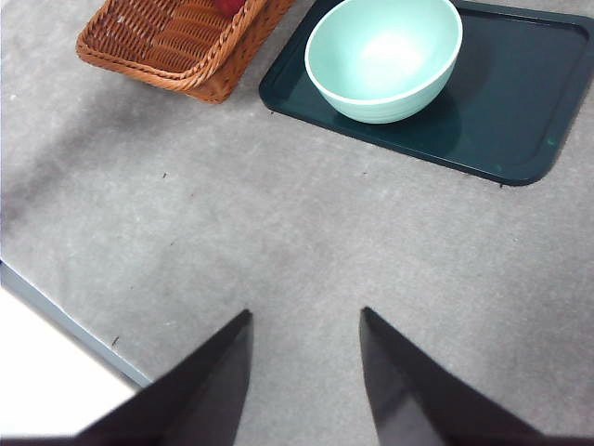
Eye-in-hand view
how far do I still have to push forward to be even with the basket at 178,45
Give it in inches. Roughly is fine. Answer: Still 16 in.
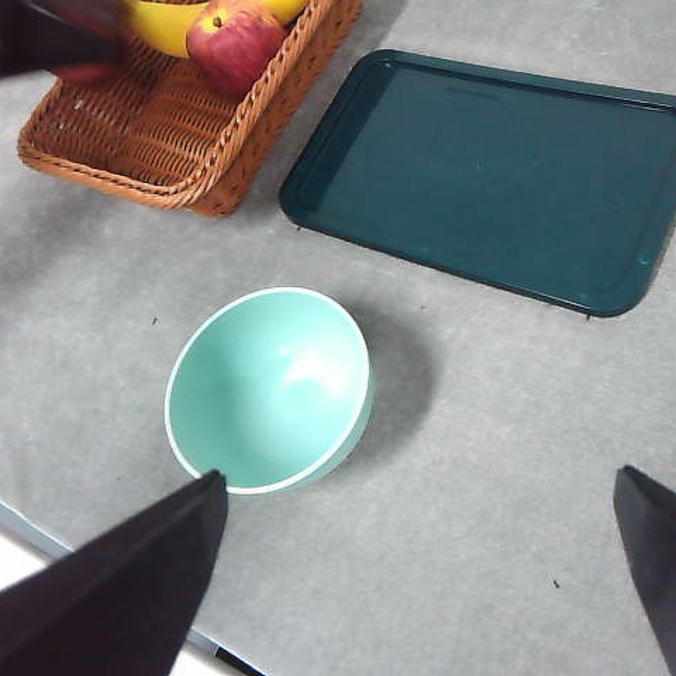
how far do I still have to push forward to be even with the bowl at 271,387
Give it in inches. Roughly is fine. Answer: Still 10 in.
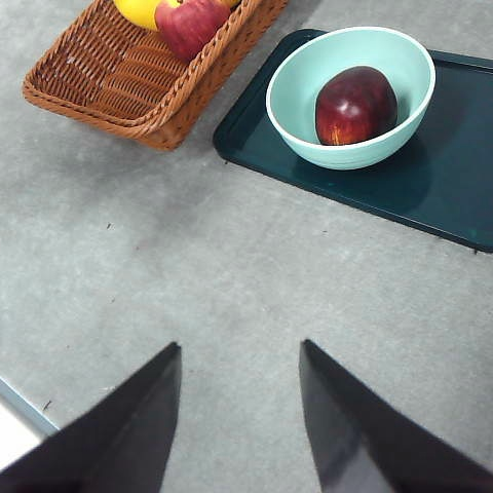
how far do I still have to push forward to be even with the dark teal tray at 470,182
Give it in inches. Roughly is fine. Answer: Still 9 in.
